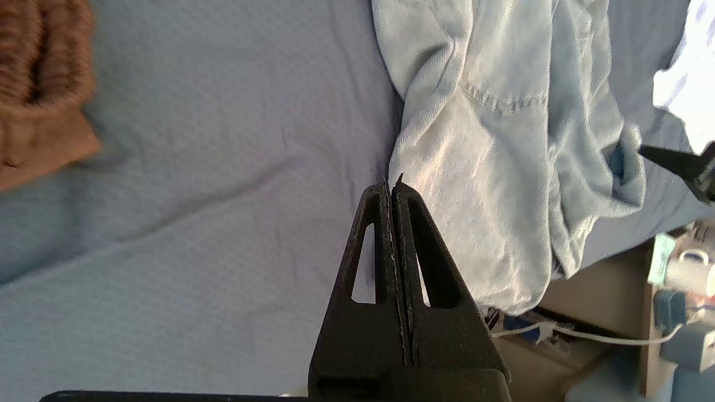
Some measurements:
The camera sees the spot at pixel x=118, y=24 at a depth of 21.8 cm.
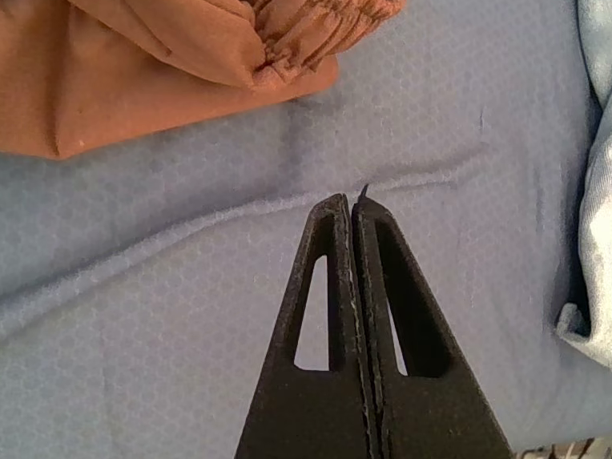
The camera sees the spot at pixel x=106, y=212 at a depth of 23.7 cm.
